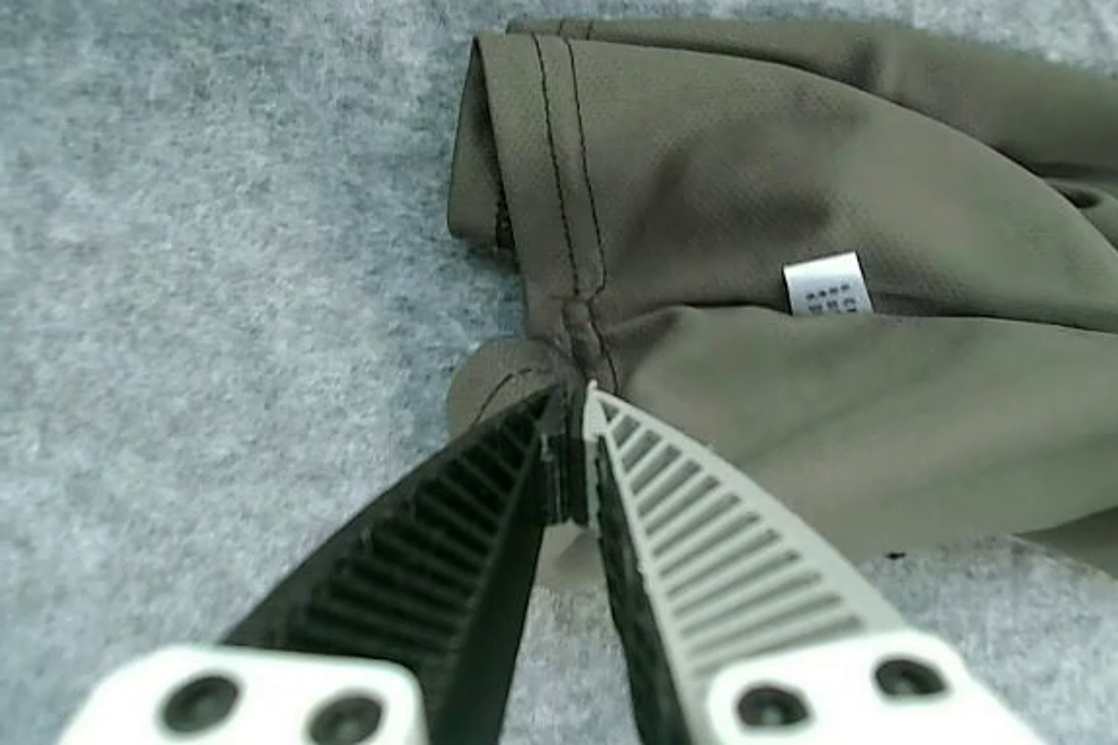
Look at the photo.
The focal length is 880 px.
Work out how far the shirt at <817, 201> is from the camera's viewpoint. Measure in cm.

19.8 cm.

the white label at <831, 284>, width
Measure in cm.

Probably around 1.8 cm.

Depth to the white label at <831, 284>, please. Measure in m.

It's roughly 0.203 m from the lens.

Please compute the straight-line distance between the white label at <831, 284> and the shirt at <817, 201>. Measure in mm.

Close to 20 mm.

